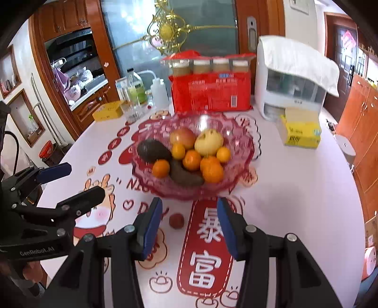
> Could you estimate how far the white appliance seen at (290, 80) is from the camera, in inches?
12.1 inches
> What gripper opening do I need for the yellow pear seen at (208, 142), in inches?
2.6 inches
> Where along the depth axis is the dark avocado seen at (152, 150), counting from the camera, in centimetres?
29.9 centimetres
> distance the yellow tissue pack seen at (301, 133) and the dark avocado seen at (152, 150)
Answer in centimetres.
40.6 centimetres
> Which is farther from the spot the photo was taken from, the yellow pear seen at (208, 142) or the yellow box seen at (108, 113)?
The yellow box
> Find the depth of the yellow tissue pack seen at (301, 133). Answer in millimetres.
318 millimetres
